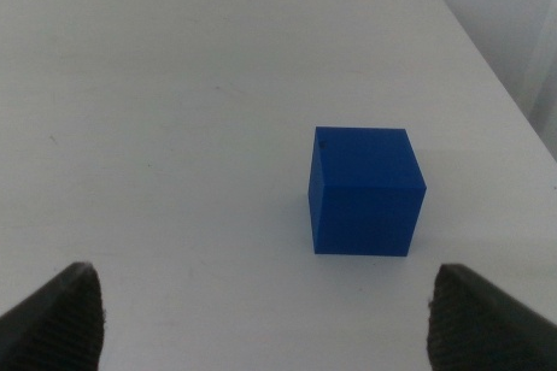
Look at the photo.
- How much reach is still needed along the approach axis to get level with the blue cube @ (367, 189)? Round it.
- Approximately 6 inches.
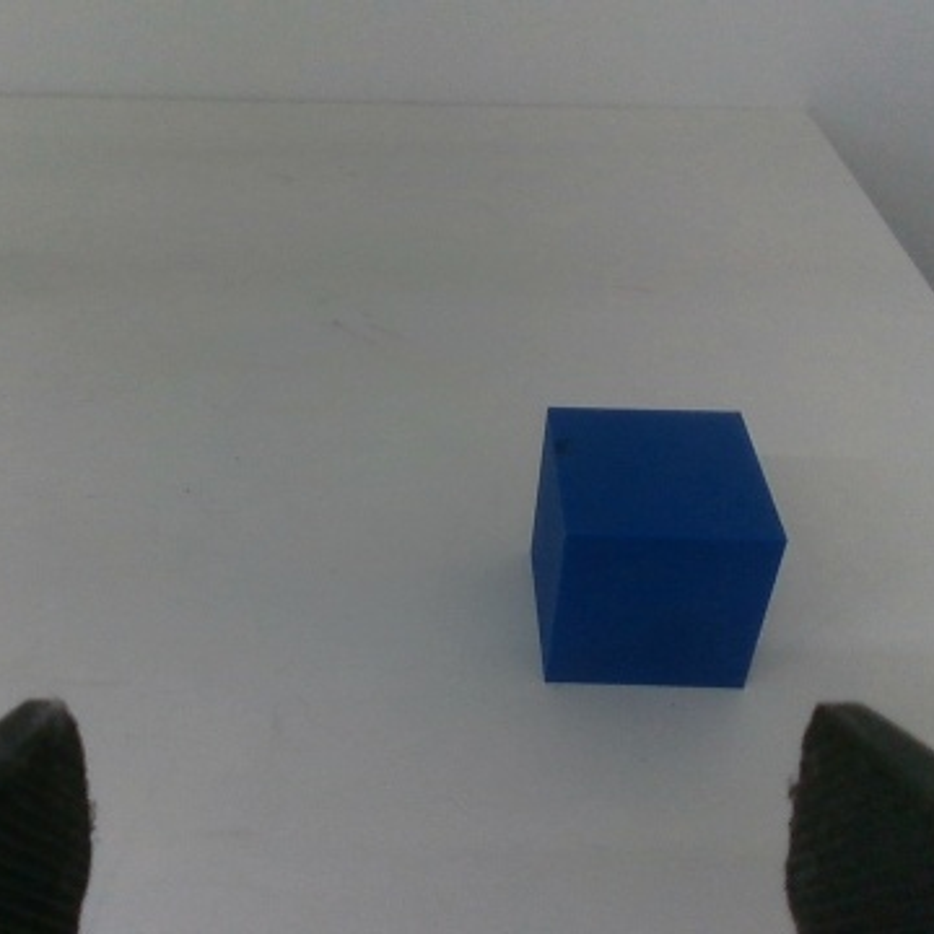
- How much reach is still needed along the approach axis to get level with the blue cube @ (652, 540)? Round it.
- Approximately 6 inches.
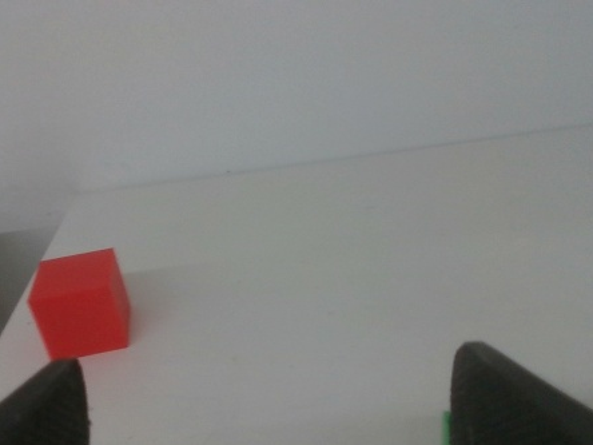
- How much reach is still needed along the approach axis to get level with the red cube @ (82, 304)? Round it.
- Approximately 10 inches.
